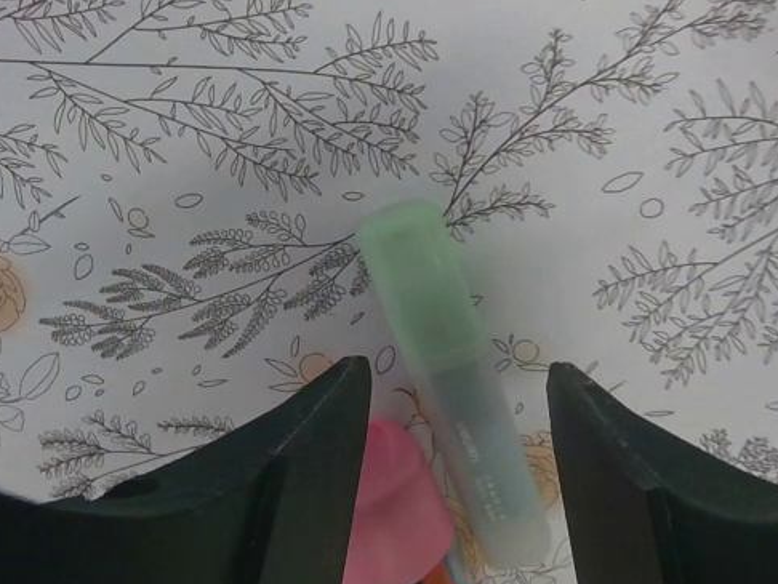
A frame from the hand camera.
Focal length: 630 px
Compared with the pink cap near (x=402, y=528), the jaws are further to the right in the image.
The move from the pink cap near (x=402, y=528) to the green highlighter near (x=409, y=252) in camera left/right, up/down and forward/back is 2mm right, 73mm up and 2mm back.
